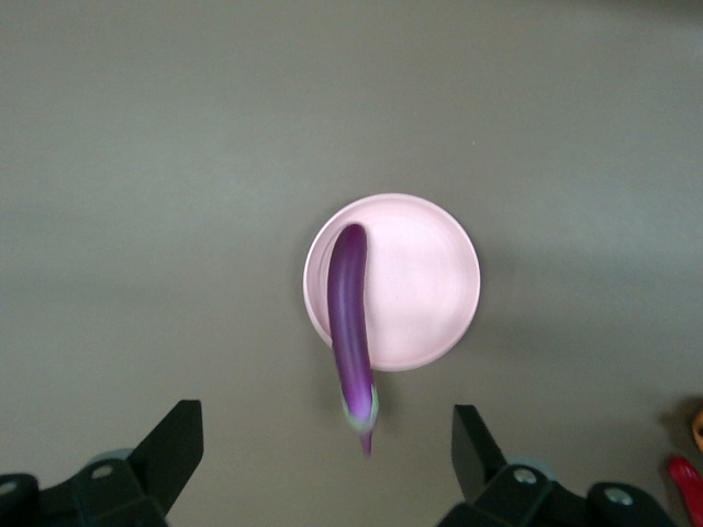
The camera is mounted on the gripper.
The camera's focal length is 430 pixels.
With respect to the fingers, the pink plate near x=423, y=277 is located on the right.
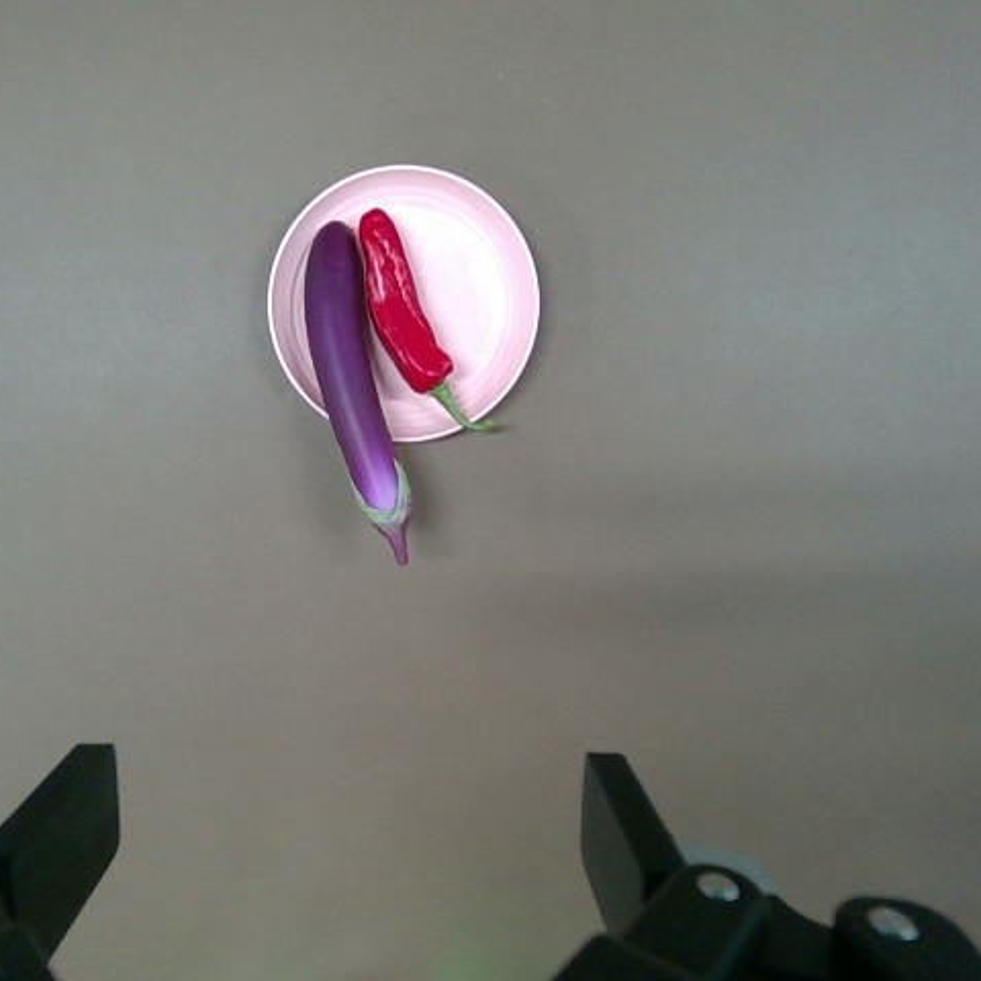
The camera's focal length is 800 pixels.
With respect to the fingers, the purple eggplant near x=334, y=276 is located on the left.
